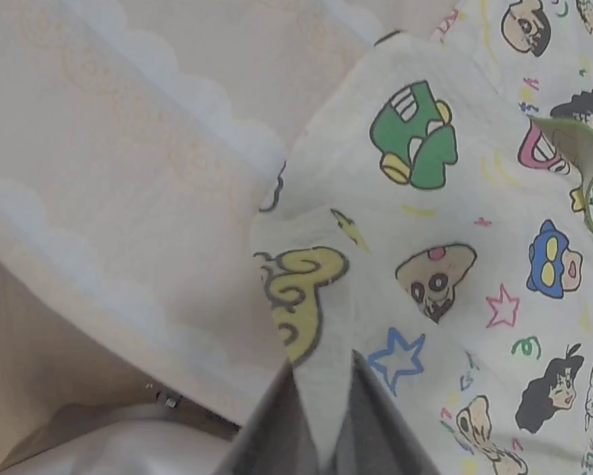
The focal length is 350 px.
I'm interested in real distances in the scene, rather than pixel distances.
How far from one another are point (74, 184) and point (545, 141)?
216mm

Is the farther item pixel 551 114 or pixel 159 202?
pixel 551 114

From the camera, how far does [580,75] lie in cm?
17.1

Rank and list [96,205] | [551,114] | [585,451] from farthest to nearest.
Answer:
1. [585,451]
2. [551,114]
3. [96,205]

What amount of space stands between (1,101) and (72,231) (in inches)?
2.28

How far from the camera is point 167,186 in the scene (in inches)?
4.94

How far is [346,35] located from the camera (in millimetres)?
139

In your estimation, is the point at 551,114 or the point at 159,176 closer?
the point at 159,176

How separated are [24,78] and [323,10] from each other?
12.9 cm

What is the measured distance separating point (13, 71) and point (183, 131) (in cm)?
7.5

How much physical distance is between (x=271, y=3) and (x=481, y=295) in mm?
164

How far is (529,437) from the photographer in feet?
0.554

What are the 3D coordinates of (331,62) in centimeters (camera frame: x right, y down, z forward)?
(1.4, -7.4, 13.7)

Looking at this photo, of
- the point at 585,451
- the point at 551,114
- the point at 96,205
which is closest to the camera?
the point at 96,205

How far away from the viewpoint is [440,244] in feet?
0.471

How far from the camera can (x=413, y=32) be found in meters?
0.147

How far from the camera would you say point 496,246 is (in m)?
0.153

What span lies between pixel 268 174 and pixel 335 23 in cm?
7.6

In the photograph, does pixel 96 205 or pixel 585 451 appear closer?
pixel 96 205

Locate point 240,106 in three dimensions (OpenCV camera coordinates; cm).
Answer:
(-2.3, -5.0, 12.9)

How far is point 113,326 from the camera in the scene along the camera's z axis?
13.2cm

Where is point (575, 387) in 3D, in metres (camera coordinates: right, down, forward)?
(0.178, 0.107, 0.187)

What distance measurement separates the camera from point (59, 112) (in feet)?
0.371
